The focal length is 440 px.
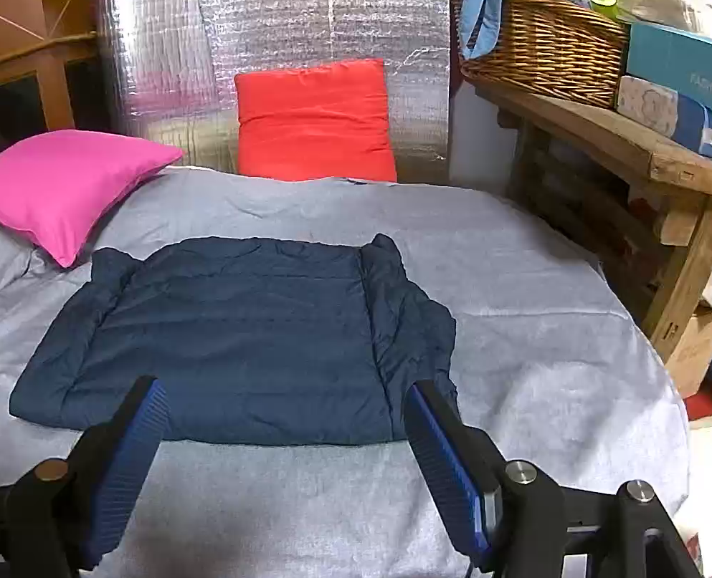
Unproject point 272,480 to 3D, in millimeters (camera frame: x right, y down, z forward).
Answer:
(-73, 183, 385)

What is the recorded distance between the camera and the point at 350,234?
0.785 m

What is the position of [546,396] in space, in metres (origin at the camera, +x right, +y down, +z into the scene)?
(0.223, 0.123, 0.466)

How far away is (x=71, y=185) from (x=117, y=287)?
0.309 m

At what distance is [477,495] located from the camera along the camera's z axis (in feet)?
0.259

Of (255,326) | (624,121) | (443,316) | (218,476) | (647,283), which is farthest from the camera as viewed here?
(647,283)

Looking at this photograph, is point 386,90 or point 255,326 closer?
point 255,326

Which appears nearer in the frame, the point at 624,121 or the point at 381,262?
the point at 381,262

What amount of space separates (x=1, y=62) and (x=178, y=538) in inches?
48.15

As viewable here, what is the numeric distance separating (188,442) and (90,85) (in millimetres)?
1143

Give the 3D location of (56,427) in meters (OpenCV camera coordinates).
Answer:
(-0.335, 0.168, 0.403)

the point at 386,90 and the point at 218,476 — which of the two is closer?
the point at 218,476

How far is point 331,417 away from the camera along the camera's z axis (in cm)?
41.2

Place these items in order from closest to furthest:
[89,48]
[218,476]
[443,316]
[218,476] < [443,316] < [89,48]

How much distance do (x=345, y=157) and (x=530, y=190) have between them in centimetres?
63.7

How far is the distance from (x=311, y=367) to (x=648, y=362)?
19.15 inches

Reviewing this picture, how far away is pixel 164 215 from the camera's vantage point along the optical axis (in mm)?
812

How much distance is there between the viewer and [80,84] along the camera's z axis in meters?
0.974

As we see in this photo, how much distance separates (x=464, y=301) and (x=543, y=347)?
13.8 centimetres

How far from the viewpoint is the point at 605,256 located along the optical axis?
965mm

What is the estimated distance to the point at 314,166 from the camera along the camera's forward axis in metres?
1.045

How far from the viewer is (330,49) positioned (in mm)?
1083

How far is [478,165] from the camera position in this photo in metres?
1.315
